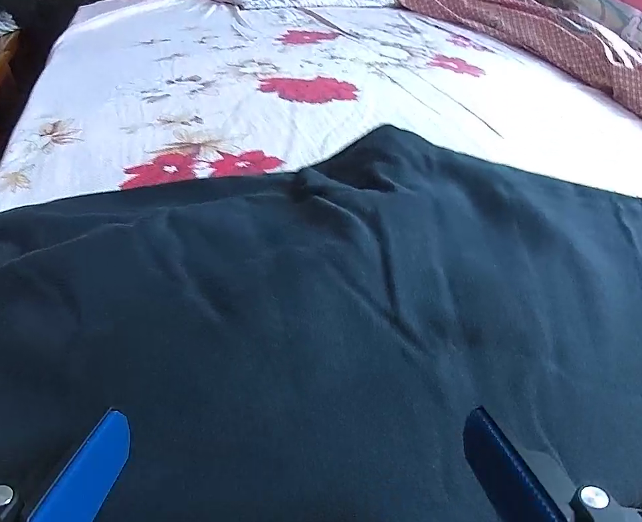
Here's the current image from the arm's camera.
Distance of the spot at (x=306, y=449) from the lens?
0.131 m.
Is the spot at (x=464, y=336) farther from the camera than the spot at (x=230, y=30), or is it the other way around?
The spot at (x=230, y=30).
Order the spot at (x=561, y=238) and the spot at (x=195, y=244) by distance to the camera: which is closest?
The spot at (x=195, y=244).
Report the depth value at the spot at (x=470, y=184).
0.269 m.
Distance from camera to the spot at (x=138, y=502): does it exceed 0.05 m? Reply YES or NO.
YES.
